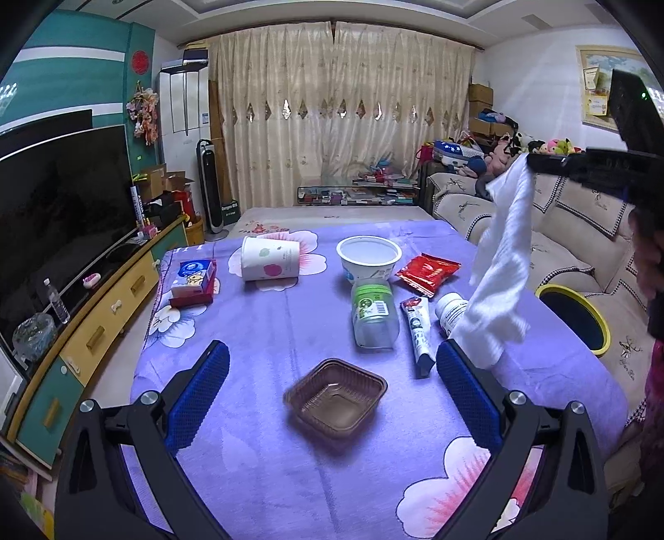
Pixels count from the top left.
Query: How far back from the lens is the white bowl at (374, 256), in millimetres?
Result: 397 mm
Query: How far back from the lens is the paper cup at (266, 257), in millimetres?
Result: 364 mm
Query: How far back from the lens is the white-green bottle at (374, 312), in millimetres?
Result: 266 mm
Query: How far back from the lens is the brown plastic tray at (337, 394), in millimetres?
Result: 226 mm
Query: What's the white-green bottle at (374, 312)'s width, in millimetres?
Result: 50 mm
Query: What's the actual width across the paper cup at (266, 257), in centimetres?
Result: 8.5 cm
